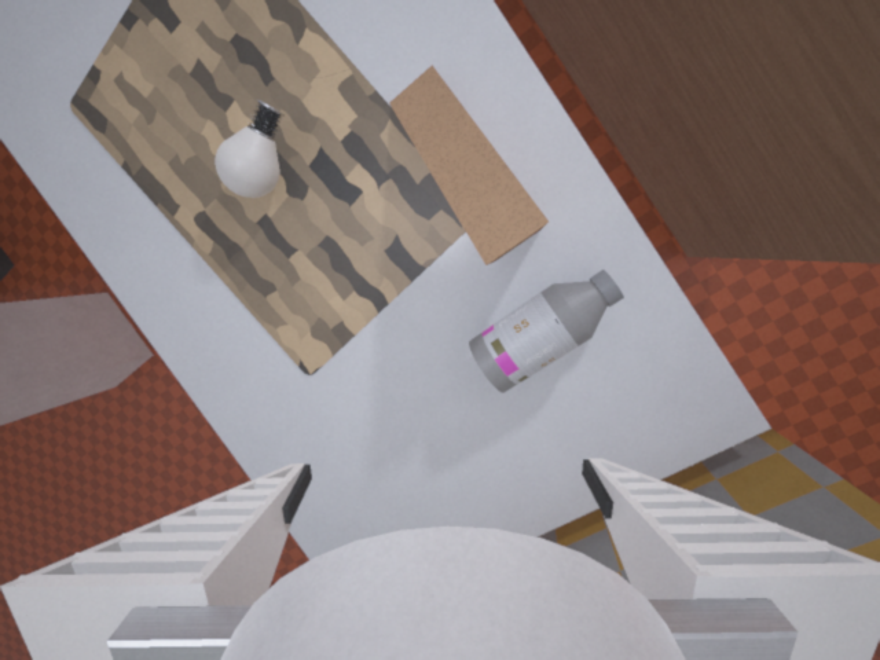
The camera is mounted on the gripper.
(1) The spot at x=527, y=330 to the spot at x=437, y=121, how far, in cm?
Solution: 19.1
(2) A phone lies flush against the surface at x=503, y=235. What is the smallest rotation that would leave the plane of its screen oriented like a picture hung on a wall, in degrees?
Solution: 59
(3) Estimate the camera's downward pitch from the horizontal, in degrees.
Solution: 74
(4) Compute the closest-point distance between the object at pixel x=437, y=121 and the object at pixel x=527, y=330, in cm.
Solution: 4.5
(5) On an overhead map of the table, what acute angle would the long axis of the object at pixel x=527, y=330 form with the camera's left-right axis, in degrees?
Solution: 37
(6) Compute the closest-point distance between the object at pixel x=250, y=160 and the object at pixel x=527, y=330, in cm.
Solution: 24.0
